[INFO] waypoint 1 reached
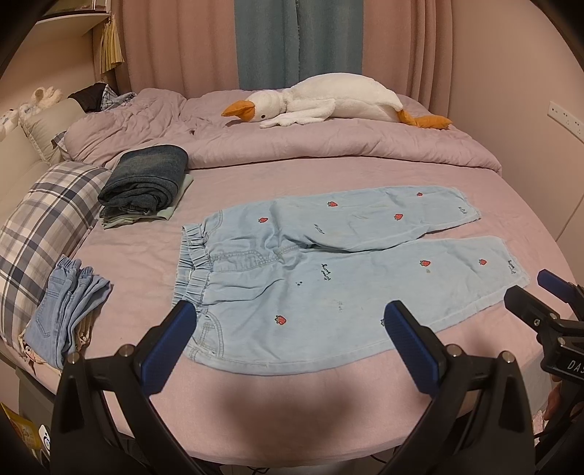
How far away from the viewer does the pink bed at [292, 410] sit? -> about 0.191 m
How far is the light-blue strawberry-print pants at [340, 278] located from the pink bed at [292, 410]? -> about 0.195 m
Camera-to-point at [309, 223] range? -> about 0.397 m
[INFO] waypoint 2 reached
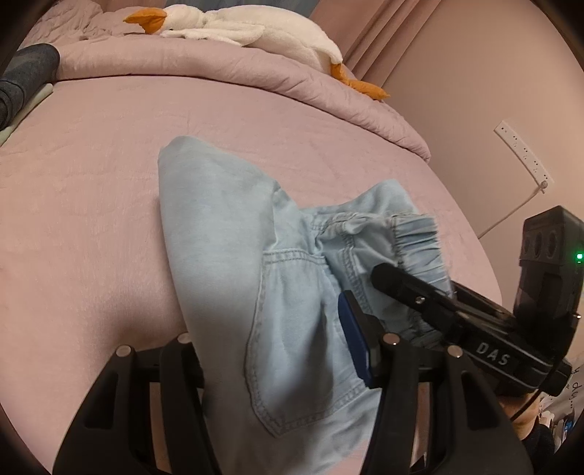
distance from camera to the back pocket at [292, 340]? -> about 0.103 m
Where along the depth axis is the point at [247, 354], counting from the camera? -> about 0.088 m
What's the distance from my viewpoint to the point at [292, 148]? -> about 0.294 m
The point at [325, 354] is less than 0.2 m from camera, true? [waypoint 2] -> yes
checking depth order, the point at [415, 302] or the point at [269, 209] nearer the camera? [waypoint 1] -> the point at [415, 302]
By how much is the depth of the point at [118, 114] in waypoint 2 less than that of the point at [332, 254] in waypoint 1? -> 0.161 m
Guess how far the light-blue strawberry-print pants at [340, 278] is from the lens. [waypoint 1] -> about 0.320 m
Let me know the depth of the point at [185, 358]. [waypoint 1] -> about 0.231 m
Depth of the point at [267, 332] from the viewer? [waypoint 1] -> about 0.260 m
